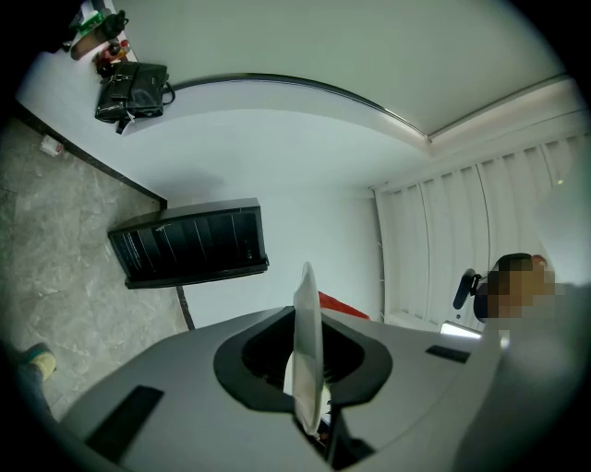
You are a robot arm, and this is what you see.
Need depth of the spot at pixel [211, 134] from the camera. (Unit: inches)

~20.9 in

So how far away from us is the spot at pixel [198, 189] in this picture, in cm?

~108.9 cm

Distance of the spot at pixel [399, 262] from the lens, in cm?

~173.7 cm

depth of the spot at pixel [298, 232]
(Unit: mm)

~1599 mm

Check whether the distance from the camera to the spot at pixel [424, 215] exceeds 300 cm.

No

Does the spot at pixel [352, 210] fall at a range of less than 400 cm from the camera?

Yes

